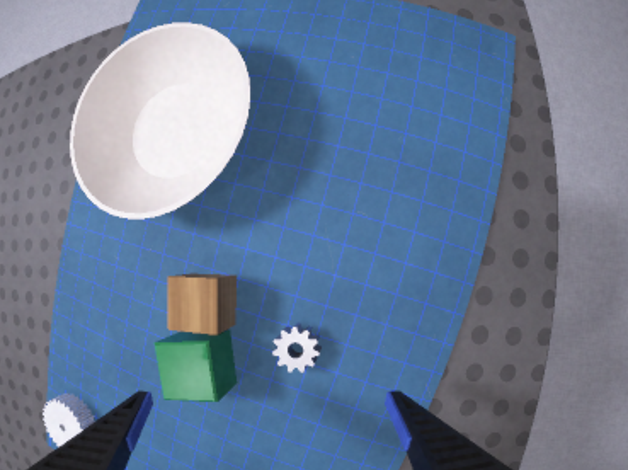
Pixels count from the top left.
The picture puts the block at 196,366 at a depth of 7.3in.
The lateral offset of the bowl at 159,120 from the gripper fingertips is 2.9in to the left.
To point right at pixel 252,196, I need to shift 0.4in to the left and 3.2in up.
The TCP reaches the gear at 65,418 after a tool-frame translation of 6.3in to the left, 3.1in down and 2.5in forward.
The lateral shift required before the jaws line up with pixel 150,271 is 3.1in to the left.
Measured at the fingertips, my distance to the cube at 201,302 is 2.5in.
To be level with the gear at 291,353, the gripper must still advance 1.9in.
